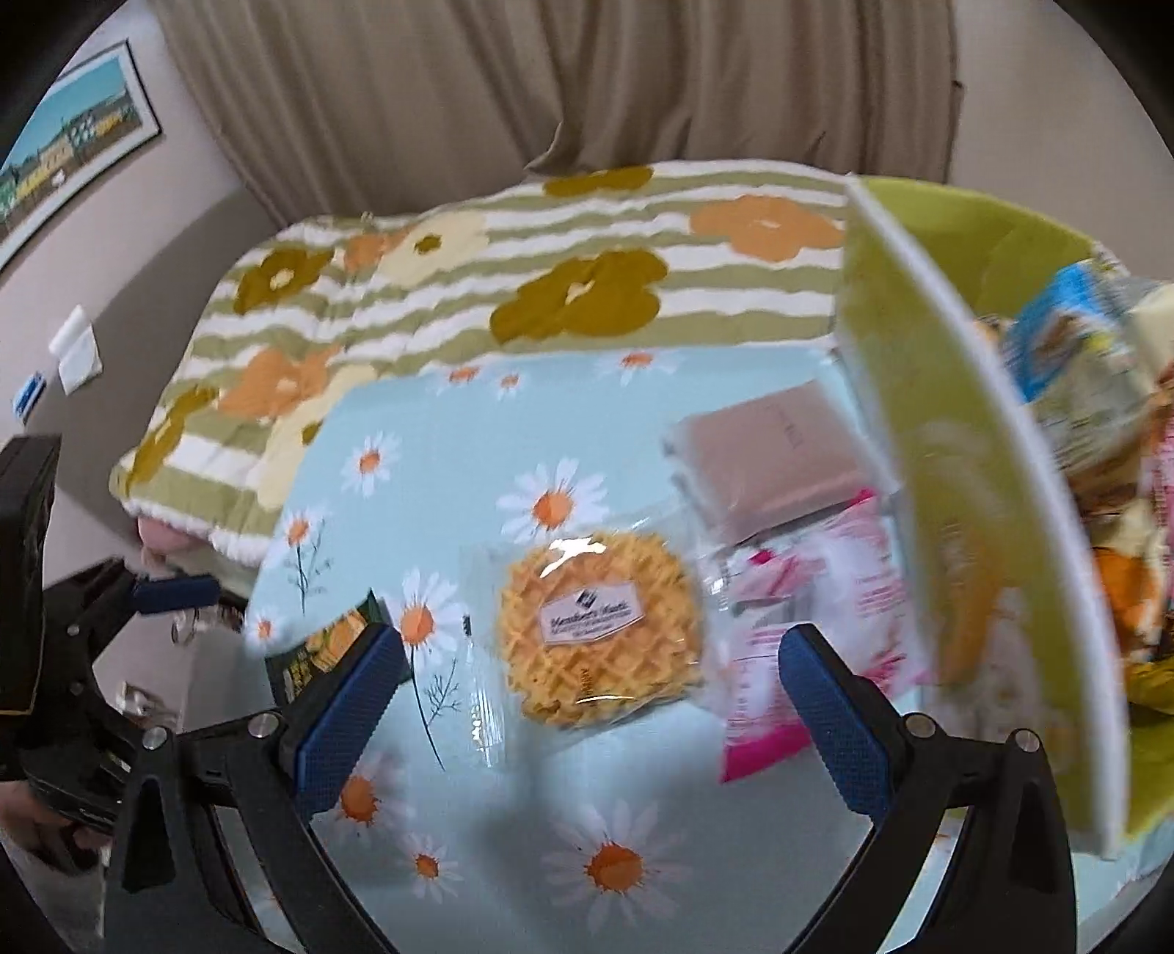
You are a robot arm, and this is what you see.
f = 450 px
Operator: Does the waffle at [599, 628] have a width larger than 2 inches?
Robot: Yep
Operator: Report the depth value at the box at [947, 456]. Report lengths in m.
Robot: 0.127 meters
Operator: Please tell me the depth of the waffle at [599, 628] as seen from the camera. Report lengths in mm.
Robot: 175 millimeters
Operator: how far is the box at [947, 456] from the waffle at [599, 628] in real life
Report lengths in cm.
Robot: 15.3 centimeters
